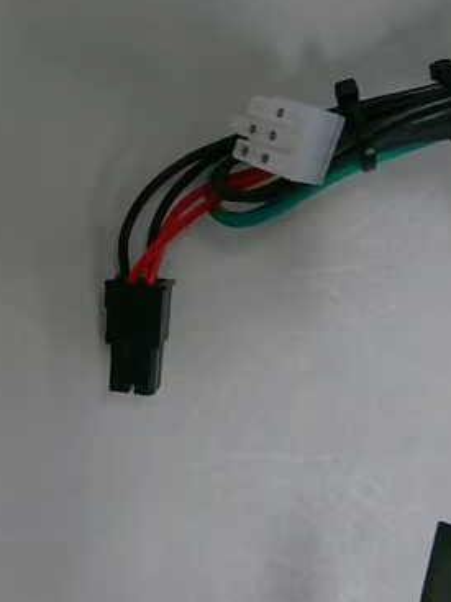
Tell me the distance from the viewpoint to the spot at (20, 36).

13.5 centimetres

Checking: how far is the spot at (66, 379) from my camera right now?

15.6 centimetres

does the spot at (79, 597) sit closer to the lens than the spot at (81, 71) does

No

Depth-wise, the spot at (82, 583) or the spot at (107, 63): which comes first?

The spot at (107, 63)

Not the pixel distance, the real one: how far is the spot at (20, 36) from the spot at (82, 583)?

13.5 centimetres

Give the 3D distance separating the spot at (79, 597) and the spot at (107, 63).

13.3 centimetres

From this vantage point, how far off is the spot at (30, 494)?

16.1 centimetres

